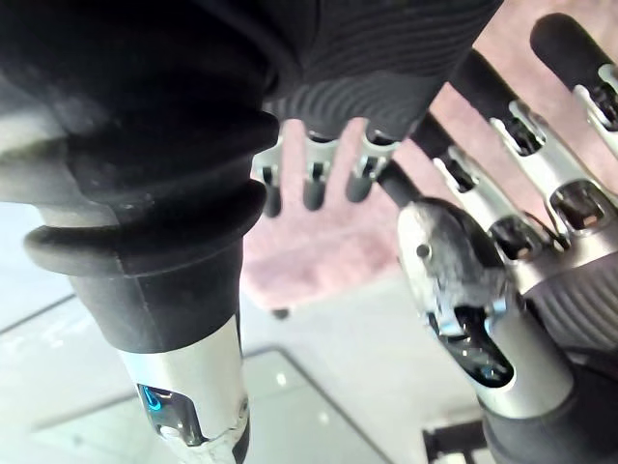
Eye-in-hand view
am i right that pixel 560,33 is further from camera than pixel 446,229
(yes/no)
yes
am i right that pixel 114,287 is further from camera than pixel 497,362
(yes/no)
no
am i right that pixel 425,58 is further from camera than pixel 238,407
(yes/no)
no
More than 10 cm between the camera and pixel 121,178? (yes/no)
no
